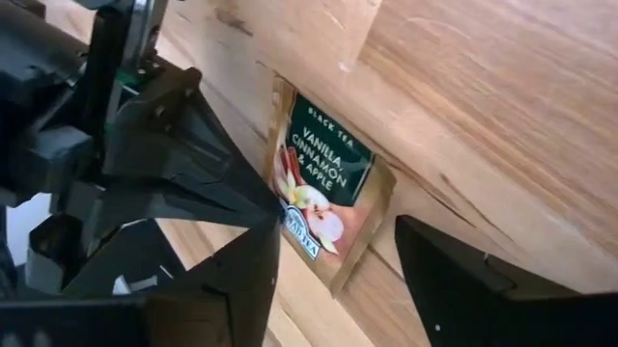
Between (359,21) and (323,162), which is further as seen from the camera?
(323,162)

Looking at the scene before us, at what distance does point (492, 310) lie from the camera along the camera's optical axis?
0.192 feet

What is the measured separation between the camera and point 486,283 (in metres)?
0.06

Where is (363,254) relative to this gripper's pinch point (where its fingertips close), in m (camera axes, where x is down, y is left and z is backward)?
(0.013, -0.009, -0.013)

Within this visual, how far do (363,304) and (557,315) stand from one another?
94 millimetres

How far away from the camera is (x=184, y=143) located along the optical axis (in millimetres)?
142

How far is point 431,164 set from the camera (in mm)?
90

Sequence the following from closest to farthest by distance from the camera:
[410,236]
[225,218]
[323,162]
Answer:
[410,236] < [323,162] < [225,218]

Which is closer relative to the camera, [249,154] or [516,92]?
[516,92]

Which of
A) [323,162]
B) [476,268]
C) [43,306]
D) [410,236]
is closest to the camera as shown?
[43,306]

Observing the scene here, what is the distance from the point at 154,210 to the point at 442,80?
137 millimetres

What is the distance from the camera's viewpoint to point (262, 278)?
80mm

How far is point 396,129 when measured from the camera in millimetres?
95

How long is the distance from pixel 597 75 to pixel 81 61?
165mm

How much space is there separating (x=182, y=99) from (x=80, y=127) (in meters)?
0.04

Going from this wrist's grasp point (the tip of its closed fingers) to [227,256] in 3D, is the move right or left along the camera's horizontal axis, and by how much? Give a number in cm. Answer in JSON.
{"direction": "left", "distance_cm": 3.1}

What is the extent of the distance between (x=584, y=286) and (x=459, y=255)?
0.099 ft

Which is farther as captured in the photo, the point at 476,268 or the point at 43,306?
the point at 476,268

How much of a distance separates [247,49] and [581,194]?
12.4 centimetres

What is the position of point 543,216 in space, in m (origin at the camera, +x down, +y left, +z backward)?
(0.010, -0.054, -0.073)

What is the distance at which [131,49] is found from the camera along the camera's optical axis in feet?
0.41

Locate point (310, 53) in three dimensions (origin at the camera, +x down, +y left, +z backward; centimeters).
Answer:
(-4.3, 0.1, -11.0)

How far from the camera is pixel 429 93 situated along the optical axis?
0.09 meters

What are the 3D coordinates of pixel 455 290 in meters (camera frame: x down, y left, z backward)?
(0.026, -0.032, -0.071)

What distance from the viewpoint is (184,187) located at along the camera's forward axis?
14.4cm

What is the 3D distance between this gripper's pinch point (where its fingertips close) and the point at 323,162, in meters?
0.03

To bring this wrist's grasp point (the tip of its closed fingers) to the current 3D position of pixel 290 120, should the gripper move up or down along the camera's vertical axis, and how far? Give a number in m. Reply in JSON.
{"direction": "up", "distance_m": 0.041}
